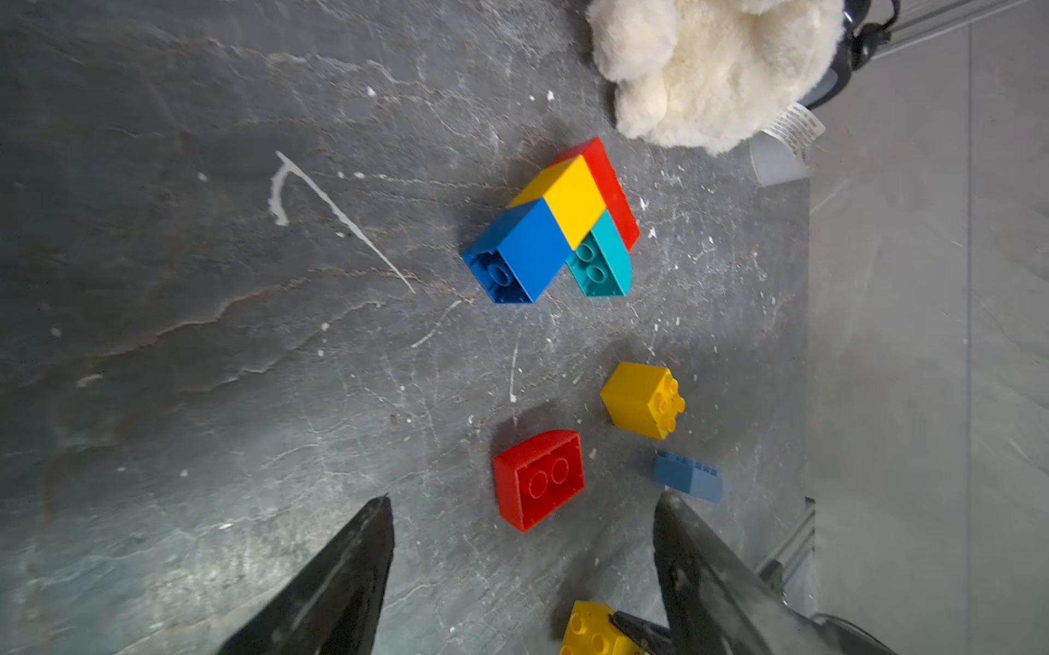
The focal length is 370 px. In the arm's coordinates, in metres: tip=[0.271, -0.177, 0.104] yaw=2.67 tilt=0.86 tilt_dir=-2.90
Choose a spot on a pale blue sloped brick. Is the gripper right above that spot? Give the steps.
Pale blue sloped brick: pixel (687, 476)
Where the gripper would land: (389, 443)
Offset right in the picture ≈ 0.220 m
Offset up in the picture ≈ -0.058 m
Picture right, in the arm's axes = (cos(yaw), sin(yaw)) = (cos(2.67), sin(2.67)) = (-0.891, 0.454)
Picture up, in the arm's axes = (-sin(yaw), cos(yaw)) = (-0.454, -0.891)
Move = offset right × picture right + offset up × picture up = 0.220 × (-0.891, 0.454) + (-0.058) × (-0.454, -0.891) = (-0.170, 0.152) m
New position = tip + move = (0.271, -0.177) + (-0.170, 0.152) = (0.101, -0.025) m
Distance to move = √((-0.170)² + 0.152²) = 0.228 m
Lined up (within 0.02 m)? 0.228 ≥ 0.02, so no
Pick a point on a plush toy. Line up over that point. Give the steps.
Plush toy: pixel (709, 67)
Where the gripper would land: (389, 443)
Offset right in the picture ≈ 0.175 m
Offset up in the picture ≈ 0.204 m
Picture right, in the arm's axes = (cos(yaw), sin(yaw)) = (cos(2.67), sin(2.67)) = (-0.891, 0.454)
Picture up, in the arm's axes = (-sin(yaw), cos(yaw)) = (-0.454, -0.891)
Move = offset right × picture right + offset up × picture up = 0.175 × (-0.891, 0.454) + 0.204 × (-0.454, -0.891) = (-0.249, -0.102) m
New position = tip + move = (0.271, -0.177) + (-0.249, -0.102) = (0.022, -0.279) m
Distance to move = √((-0.249)² + (-0.102)²) = 0.269 m
Lined up already (within 0.02 m)? 0.269 ≥ 0.02, so no
